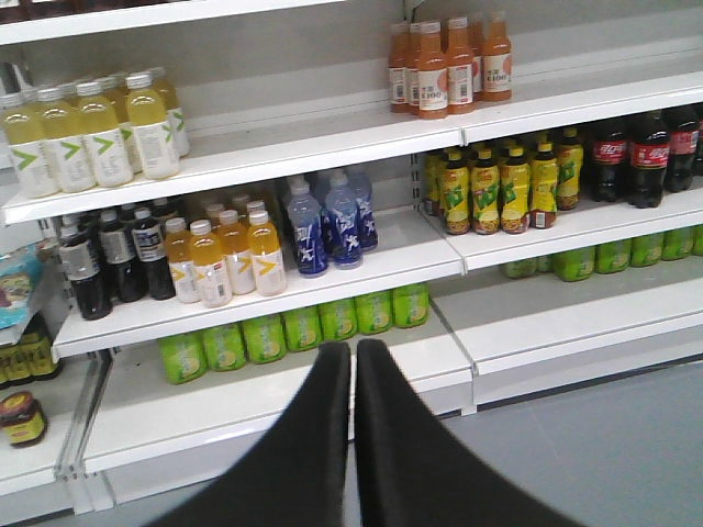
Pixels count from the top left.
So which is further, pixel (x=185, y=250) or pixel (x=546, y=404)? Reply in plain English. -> Pixel (x=546, y=404).
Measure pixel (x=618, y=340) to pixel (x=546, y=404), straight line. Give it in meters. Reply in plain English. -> Around 0.24 m.
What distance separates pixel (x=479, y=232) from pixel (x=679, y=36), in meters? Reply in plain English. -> About 0.82 m, straight-line.
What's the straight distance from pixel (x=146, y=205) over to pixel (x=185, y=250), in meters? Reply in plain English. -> It comes to 0.16 m.
